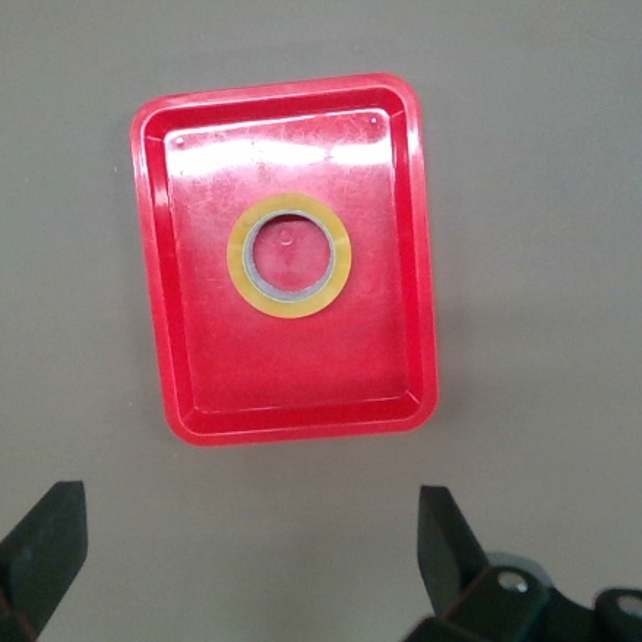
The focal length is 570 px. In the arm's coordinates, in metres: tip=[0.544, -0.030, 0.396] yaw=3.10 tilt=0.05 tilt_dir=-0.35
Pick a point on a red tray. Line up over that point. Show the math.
Red tray: at (259, 367)
Where the gripper would land: (299, 312)
Offset right in the image ≈ -0.041 m
Offset up in the image ≈ -0.056 m
Image right, in the arm's axes = (cos(yaw), sin(yaw)) = (cos(3.10), sin(3.10)) = (-0.999, 0.042)
Image up, in the arm's axes = (-sin(yaw), cos(yaw)) = (-0.042, -0.999)
Move = offset right · image right + offset up · image up = -0.041 · (-0.999, 0.042) + (-0.056) · (-0.042, -0.999) = (0.043, 0.054) m
New position = tip + move = (0.544, -0.030) + (0.043, 0.054) = (0.587, 0.024) m
Length of the move = √(0.043² + 0.054²) = 0.069 m
Lined up already (within 0.02 m)? 0.069 ≥ 0.02, so no
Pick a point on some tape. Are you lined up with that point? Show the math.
Tape: at (277, 301)
Where the gripper would land: (299, 312)
Offset right in the image ≈ -0.019 m
Offset up in the image ≈ 0.017 m
Image right, in the arm's axes = (cos(yaw), sin(yaw)) = (cos(3.10), sin(3.10)) = (-0.999, 0.042)
Image up, in the arm's axes = (-sin(yaw), cos(yaw)) = (-0.042, -0.999)
Move = offset right · image right + offset up · image up = -0.019 · (-0.999, 0.042) + 0.017 · (-0.042, -0.999) = (0.018, -0.018) m
New position = tip + move = (0.544, -0.030) + (0.018, -0.018) = (0.562, -0.048) m
Length of the move = √(0.018² + (-0.018)²) = 0.025 m
Lined up (within 0.02 m)? 0.025 ≥ 0.02, so no
